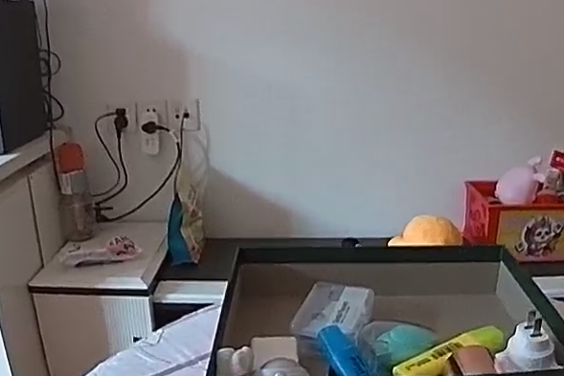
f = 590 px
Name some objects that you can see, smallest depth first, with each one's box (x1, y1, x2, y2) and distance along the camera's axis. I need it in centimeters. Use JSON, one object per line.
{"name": "white bottle", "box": [503, 311, 557, 372], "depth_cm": 38.3}
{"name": "clear plastic container", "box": [291, 281, 375, 342], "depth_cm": 49.5}

